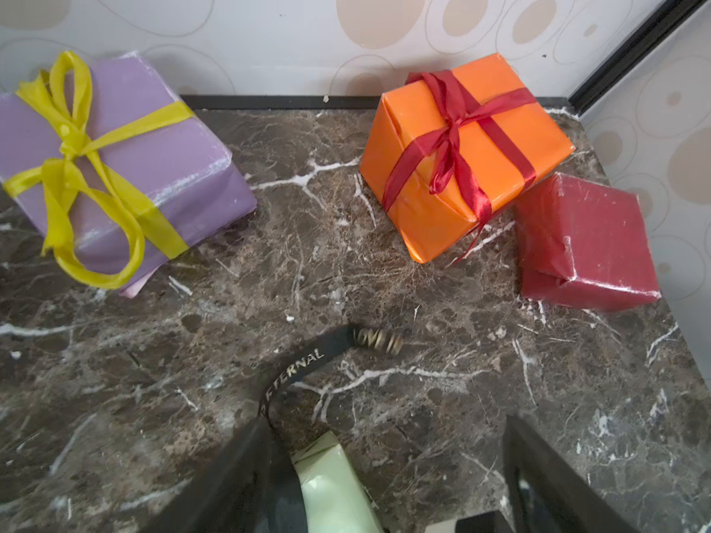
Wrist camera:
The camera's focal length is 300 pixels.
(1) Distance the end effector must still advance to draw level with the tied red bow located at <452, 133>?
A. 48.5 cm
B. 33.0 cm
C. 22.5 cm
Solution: C
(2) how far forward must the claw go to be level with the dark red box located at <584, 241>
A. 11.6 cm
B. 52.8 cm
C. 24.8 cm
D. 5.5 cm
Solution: C
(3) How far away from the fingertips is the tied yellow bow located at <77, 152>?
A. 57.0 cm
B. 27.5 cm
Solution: B
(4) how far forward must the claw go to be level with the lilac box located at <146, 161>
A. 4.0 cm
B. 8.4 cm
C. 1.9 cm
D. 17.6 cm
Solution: D
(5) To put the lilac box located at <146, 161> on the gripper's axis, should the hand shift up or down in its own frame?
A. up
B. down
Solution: A
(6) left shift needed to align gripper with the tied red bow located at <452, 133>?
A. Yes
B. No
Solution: B
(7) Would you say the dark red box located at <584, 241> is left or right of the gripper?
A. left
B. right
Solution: B
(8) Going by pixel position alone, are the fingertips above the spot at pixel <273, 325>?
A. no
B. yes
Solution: A
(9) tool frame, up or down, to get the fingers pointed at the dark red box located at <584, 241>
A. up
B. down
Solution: B
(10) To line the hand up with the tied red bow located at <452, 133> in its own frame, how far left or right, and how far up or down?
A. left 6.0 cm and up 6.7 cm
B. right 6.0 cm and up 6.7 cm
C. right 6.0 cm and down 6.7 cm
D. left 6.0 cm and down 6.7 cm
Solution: B
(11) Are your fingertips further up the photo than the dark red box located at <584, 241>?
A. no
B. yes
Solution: A
